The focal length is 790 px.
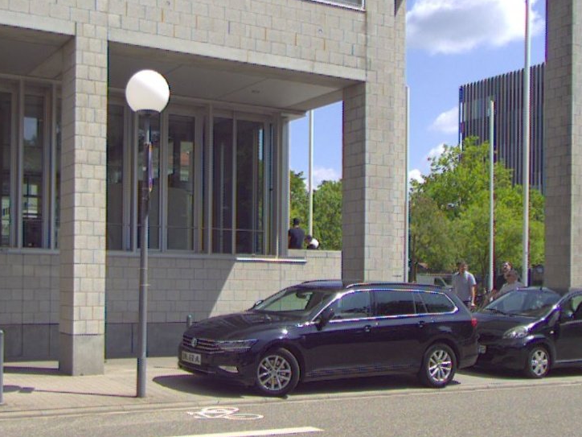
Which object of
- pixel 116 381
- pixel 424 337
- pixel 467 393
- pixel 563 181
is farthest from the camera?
pixel 563 181

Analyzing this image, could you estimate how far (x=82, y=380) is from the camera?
9869mm

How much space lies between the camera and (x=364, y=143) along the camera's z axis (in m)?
14.5

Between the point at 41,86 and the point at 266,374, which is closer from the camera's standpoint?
the point at 266,374

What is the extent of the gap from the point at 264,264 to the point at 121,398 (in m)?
7.41

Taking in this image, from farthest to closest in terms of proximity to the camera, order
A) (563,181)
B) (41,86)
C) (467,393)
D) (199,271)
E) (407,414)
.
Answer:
(563,181) > (199,271) > (41,86) > (467,393) > (407,414)

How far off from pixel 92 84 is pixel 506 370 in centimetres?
788

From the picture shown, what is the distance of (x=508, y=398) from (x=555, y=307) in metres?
4.03

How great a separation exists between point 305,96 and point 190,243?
3.65m

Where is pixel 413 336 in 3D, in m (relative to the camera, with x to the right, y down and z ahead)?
(1.74, 1.66, 11.83)

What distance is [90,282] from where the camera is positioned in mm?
11292

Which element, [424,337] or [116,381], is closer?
[116,381]

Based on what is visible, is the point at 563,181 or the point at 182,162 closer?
the point at 182,162

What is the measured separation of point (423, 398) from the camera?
1003 cm

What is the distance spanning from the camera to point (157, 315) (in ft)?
48.5

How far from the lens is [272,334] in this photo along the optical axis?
1077 cm

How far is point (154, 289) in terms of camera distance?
48.4ft

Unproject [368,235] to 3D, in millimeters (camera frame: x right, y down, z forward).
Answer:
(1320, 294, 14385)

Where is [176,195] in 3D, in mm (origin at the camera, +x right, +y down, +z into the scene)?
(-2467, -481, 16901)

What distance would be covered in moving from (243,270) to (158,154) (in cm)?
280

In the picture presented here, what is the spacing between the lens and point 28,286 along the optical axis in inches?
525

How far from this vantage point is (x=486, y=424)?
27.3 feet

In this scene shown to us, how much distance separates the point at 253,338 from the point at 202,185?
592 centimetres
